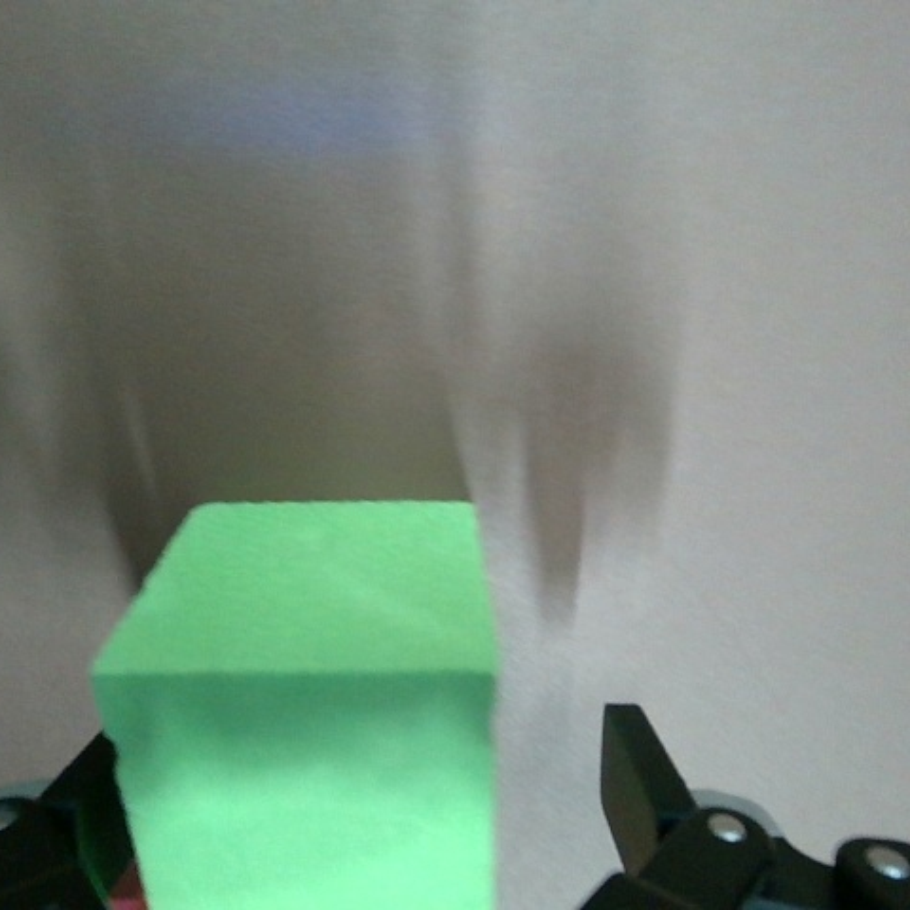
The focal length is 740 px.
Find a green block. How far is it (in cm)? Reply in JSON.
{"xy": [306, 711], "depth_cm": 10.5}
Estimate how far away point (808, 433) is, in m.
0.16
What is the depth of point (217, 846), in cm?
11.4
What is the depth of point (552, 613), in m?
0.17
